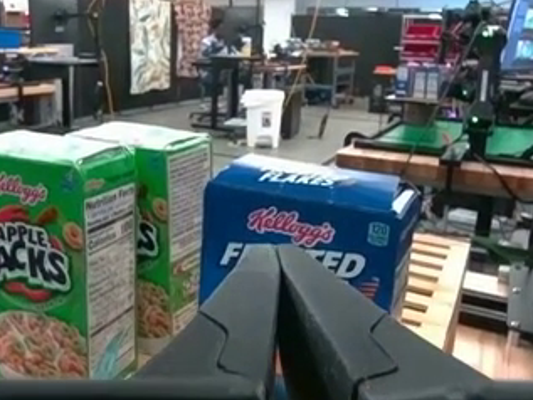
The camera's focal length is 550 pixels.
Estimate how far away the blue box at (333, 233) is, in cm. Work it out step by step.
Real size ≈ 7.5 cm
Opposite edges: (204, 227), (411, 238)
Size in the image = sqrt((411 - 204)^2 + (238 - 227)^2) = 207 px
Depth = focal length * real size / size in the image = 550 * 7.5 / 207 = 19.9 cm
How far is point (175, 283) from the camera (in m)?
0.29
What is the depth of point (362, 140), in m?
1.96
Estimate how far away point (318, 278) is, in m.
0.09
